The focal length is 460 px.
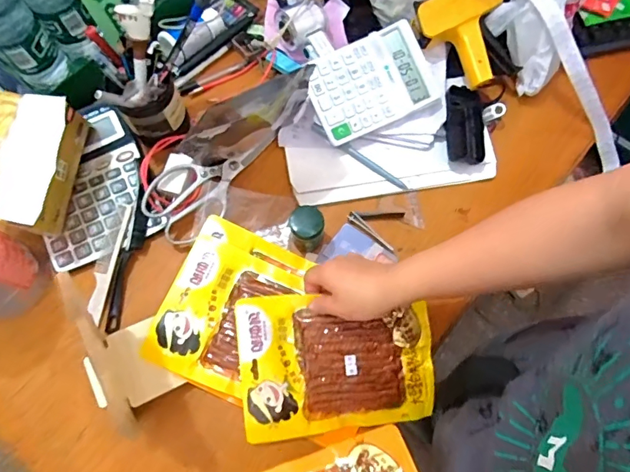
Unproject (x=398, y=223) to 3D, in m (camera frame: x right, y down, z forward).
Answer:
(0.110, -0.016, 0.600)

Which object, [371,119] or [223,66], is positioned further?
[223,66]

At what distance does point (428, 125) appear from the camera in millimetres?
618

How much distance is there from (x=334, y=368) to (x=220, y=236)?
209 millimetres

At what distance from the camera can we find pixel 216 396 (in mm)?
528

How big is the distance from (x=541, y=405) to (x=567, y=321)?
184 millimetres

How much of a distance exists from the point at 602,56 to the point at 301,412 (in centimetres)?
65.4

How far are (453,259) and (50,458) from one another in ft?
1.639

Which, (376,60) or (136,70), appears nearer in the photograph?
(136,70)

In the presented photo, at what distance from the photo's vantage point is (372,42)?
612mm

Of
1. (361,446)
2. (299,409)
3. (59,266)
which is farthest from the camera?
(59,266)

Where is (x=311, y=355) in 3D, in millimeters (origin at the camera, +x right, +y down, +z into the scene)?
(-4, 135, 519)

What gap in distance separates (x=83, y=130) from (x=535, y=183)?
613mm

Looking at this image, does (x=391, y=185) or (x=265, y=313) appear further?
(x=391, y=185)

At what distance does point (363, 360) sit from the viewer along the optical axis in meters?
0.519

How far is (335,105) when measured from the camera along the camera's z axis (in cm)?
60.2

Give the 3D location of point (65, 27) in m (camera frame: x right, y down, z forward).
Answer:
(-0.320, -0.268, 0.573)

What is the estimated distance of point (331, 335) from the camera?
20.51 inches

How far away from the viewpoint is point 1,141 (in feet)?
1.697

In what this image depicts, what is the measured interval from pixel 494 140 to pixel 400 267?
308mm

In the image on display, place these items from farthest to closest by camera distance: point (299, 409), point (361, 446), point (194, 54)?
point (194, 54) → point (299, 409) → point (361, 446)

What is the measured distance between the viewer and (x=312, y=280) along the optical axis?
500 millimetres

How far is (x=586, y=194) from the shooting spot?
354 millimetres
